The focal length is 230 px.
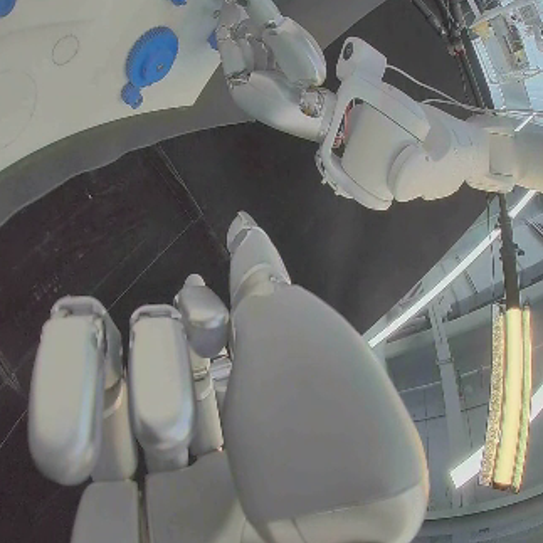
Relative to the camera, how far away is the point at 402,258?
47.17 inches

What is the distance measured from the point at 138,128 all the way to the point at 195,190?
56.2cm

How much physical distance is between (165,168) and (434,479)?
10.984 feet

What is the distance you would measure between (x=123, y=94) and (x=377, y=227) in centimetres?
118.2

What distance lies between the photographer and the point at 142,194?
716 mm

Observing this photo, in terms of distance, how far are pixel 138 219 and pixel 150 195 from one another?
0.079m

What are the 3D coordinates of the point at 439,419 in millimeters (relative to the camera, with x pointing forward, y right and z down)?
(2104, 2120, 1387)

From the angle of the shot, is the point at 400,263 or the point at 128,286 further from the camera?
the point at 400,263

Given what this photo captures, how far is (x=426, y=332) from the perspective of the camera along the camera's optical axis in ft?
8.727

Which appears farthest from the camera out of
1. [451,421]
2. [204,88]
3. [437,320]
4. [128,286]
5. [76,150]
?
[437,320]

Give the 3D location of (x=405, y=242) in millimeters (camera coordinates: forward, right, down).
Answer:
(1169, 763, -149)

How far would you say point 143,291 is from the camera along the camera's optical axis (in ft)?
2.438

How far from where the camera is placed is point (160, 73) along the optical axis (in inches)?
7.98

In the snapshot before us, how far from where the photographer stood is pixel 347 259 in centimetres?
119.6

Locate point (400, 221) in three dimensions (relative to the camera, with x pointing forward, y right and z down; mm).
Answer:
(1124, 702, -236)

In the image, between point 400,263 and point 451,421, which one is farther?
point 451,421

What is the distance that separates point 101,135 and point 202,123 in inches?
10.97

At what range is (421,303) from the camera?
2.254 meters

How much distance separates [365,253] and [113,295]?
3.913ft

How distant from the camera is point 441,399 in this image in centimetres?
216.0

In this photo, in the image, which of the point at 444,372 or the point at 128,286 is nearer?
the point at 128,286

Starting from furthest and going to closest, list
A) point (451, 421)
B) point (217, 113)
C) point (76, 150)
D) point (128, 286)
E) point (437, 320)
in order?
1. point (437, 320)
2. point (451, 421)
3. point (128, 286)
4. point (217, 113)
5. point (76, 150)

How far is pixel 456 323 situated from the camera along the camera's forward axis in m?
2.434
